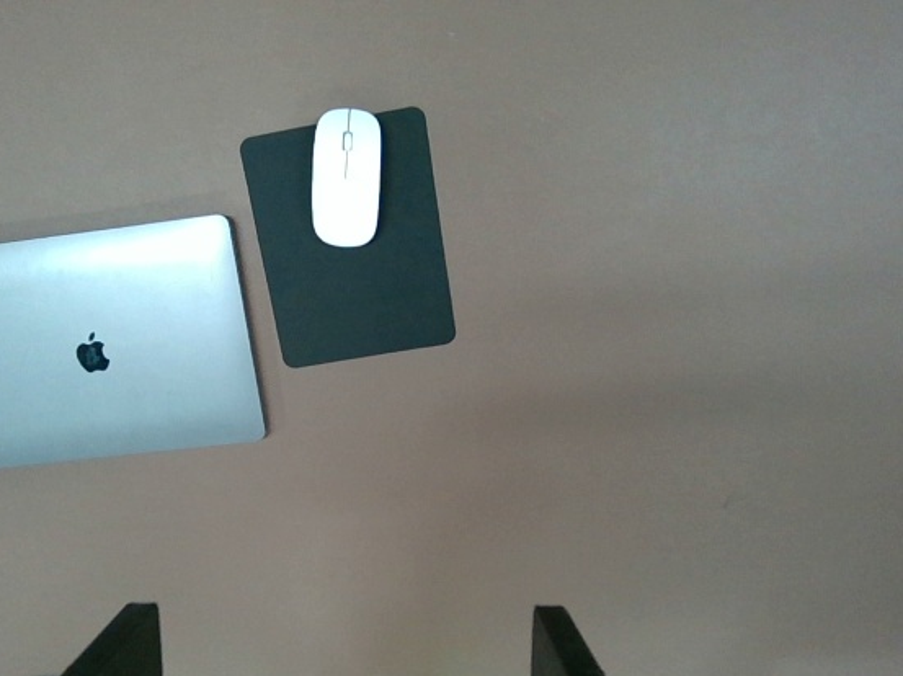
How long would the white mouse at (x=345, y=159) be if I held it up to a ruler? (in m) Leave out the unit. 0.114
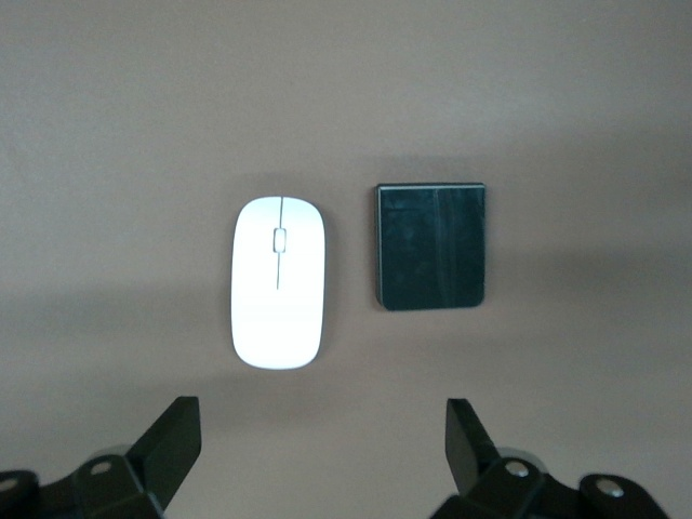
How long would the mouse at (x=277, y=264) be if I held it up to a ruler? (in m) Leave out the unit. 0.110
